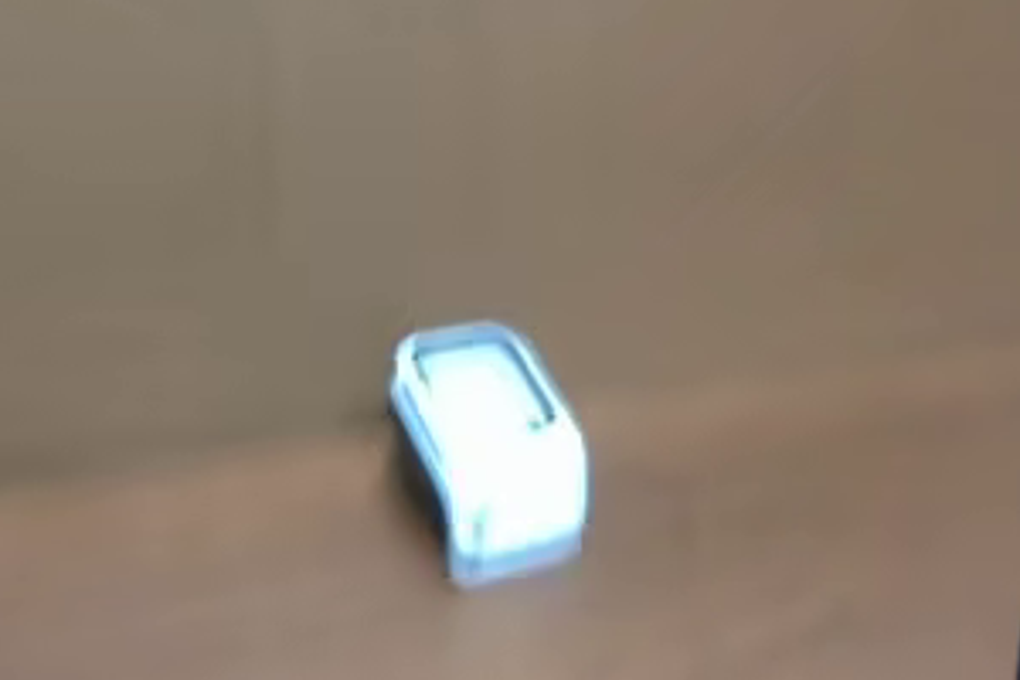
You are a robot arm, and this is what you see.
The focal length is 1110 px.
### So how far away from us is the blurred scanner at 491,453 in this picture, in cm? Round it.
about 64 centimetres

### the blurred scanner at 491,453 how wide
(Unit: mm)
about 98 millimetres

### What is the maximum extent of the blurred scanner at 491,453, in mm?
about 157 millimetres

